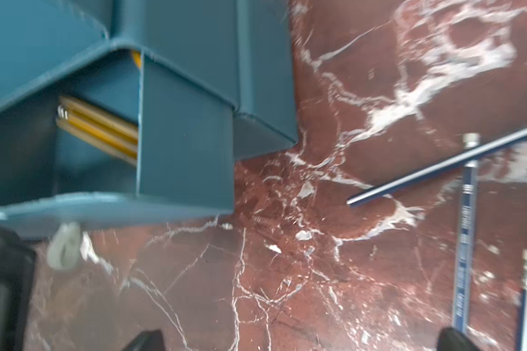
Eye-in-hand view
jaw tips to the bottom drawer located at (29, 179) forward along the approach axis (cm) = 13.9
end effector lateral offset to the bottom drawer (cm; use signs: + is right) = -20.2
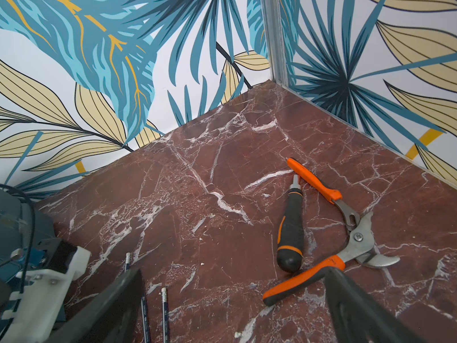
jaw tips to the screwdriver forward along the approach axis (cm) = 14.5
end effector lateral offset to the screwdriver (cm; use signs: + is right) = 8.1
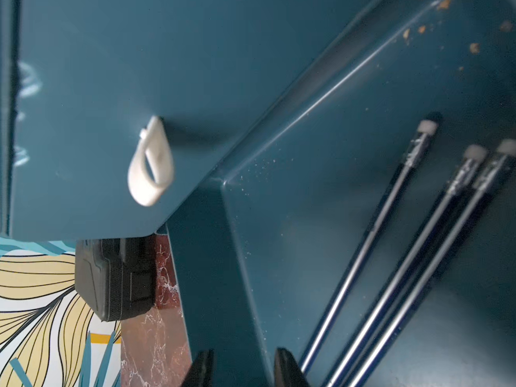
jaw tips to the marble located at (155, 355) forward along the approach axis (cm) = 17.0
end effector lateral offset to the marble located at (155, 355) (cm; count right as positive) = -11.5
